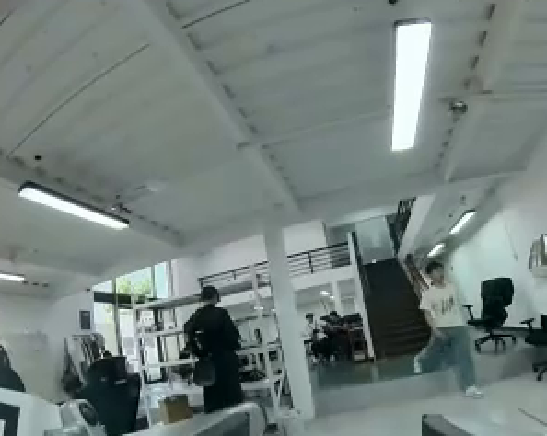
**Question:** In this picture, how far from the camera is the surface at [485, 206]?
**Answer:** approx. 435.3 cm

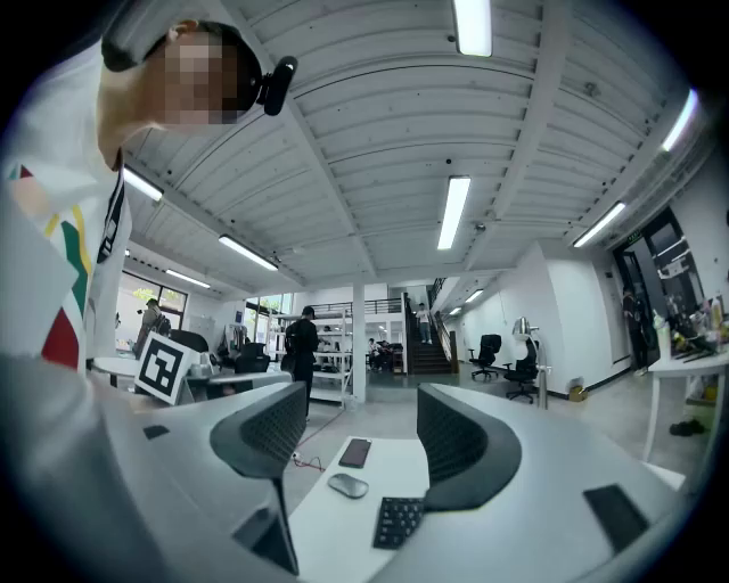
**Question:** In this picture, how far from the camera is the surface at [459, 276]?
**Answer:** approx. 368.1 cm

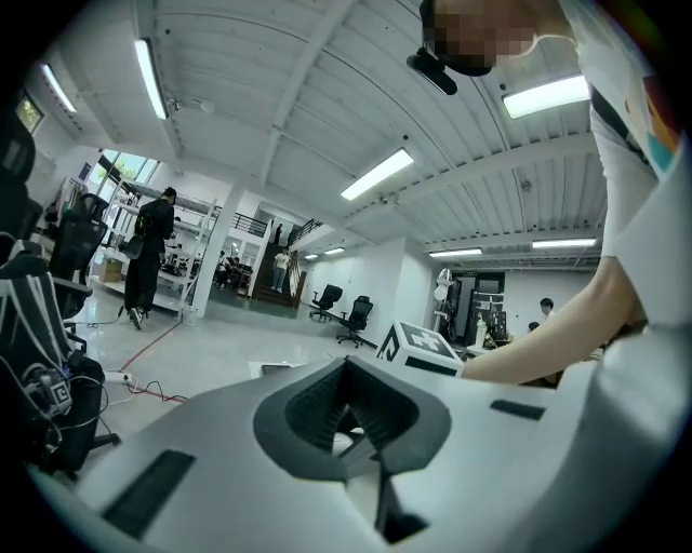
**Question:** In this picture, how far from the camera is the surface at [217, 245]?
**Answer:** approx. 250.4 cm

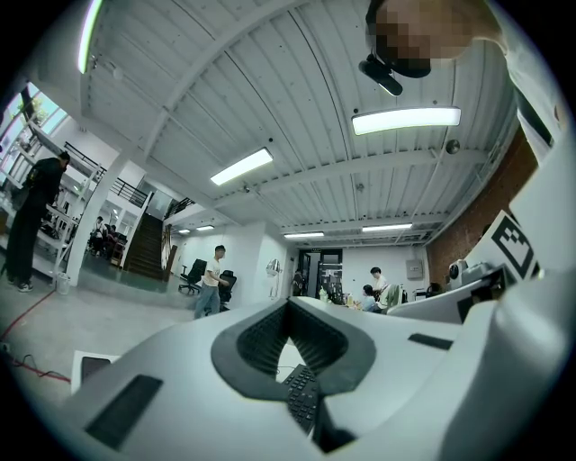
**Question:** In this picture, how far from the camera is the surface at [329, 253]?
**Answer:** approx. 532.6 cm

